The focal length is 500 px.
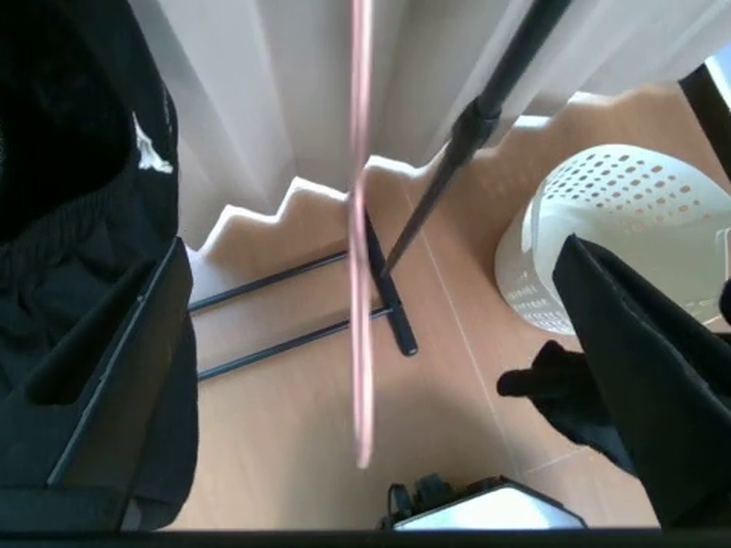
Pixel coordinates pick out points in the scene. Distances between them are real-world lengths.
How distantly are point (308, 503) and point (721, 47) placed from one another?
147.7 cm

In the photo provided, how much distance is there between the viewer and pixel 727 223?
100.4 cm

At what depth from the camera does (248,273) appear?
1219 mm

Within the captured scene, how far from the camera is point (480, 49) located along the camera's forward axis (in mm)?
797

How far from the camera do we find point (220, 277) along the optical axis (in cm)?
121.0

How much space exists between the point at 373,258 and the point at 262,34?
66.1cm

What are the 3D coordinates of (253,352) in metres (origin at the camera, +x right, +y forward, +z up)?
(-0.272, 1.185, -0.188)

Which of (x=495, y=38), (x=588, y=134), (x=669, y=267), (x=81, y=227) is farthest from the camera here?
(x=588, y=134)

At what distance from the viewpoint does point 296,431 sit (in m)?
1.16

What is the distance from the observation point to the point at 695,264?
1.07 m

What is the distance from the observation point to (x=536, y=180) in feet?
4.37

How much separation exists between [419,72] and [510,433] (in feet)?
2.76

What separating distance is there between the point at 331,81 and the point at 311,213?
0.53 metres

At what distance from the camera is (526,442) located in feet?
3.94

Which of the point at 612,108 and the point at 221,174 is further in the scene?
the point at 612,108

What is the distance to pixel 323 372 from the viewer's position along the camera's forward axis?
1193 mm

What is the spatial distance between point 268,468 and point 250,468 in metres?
0.04

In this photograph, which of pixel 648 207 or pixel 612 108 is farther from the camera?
pixel 612 108

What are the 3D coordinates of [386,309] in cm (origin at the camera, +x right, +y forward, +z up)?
(4.6, 121.4, -8.6)

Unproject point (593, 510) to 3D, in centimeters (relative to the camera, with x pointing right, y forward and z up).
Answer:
(52.8, 118.0, -55.3)

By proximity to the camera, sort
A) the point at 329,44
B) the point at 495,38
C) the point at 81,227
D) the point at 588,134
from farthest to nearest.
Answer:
the point at 588,134, the point at 495,38, the point at 329,44, the point at 81,227

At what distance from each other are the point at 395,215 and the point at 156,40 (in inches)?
33.14
